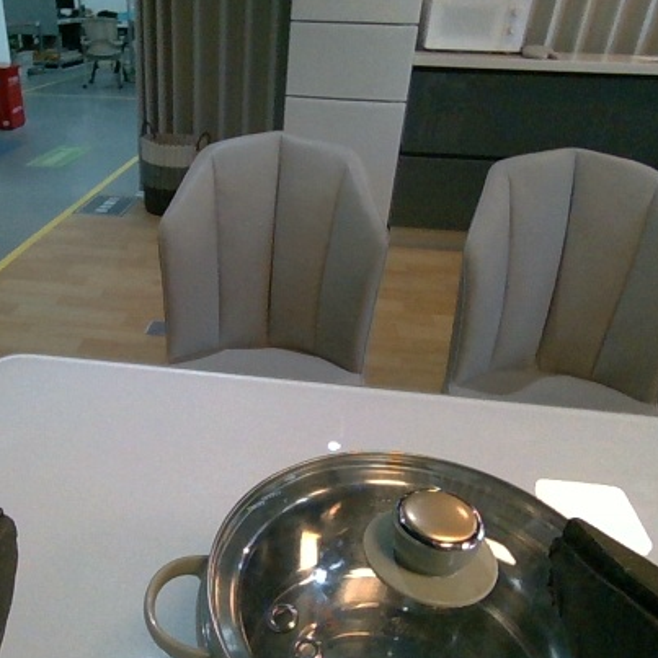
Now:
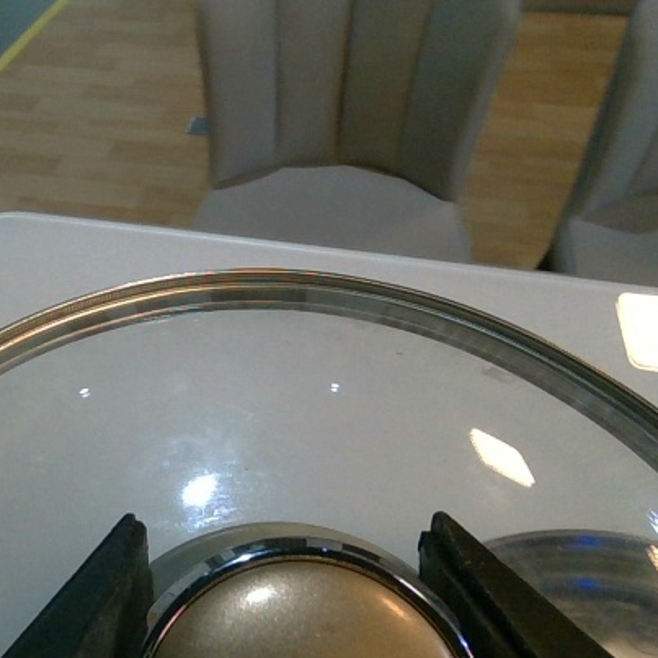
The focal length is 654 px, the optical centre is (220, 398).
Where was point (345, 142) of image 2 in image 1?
[273, 331]
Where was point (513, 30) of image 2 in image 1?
[386, 252]
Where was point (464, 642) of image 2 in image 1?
on the gripper
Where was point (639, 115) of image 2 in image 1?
[484, 310]
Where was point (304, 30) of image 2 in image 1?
[239, 250]
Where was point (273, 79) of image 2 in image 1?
[216, 284]
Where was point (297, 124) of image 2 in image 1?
[236, 317]
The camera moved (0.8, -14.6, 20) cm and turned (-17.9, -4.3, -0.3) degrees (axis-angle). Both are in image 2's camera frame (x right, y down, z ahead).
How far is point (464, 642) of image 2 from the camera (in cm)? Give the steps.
Match in image 1: it moves with the camera, so can't triangulate
Depth ≈ 7.9 cm
